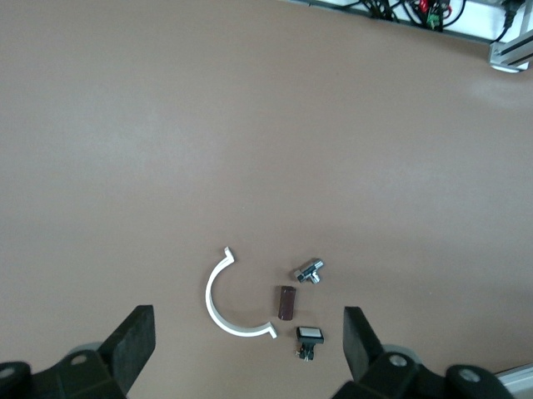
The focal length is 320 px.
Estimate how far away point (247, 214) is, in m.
0.630
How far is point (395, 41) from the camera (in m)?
0.632
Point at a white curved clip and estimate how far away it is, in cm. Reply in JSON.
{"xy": [241, 332], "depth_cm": 62.8}
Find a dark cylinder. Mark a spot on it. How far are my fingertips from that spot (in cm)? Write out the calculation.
Where the fingertips would meet: pixel (248, 324), depth ≈ 16.4 cm
Dark cylinder: pixel (287, 297), depth ≈ 62.1 cm
Forward = object depth − fingertip depth = 62.1 − 16.4 = 45.7 cm
Right of the fingertips ≈ 4.6 cm
Down from the fingertips ≈ 11.9 cm
Distance = √(forward² + right² + down²) = √(45.7² + 4.6² + 11.9²) = 47.4 cm
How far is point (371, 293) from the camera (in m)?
0.658
